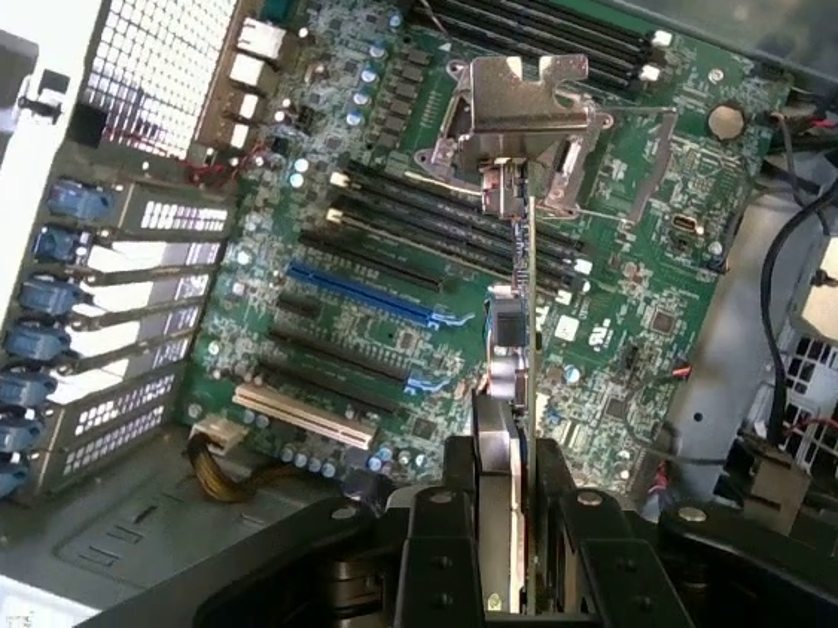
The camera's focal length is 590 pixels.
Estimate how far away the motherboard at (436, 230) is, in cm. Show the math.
Physical span ~ 28.7 cm
Edge pixels: (242, 164), (702, 321)
Span in the image = sqrt((702 - 242)**2 + (321 - 164)**2) = 486 px
Depth = focal length * physical span / span in the image = 590 * 28.7 / 486 = 34.8 cm
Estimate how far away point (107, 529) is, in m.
0.26
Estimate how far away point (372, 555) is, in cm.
9.6
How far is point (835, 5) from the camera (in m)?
0.26
